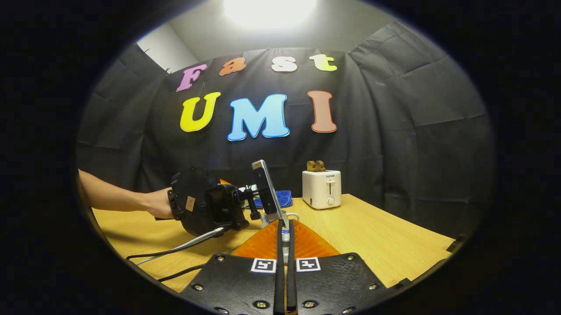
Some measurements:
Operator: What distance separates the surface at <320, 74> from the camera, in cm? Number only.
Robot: 77.8
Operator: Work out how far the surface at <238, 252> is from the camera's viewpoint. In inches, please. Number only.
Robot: 3.0
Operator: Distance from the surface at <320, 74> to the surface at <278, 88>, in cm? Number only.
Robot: 34.3
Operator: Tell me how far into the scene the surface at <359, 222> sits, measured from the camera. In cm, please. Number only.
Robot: 30.9
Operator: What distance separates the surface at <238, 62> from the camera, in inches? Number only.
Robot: 33.6
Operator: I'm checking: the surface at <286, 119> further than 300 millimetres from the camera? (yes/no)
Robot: yes
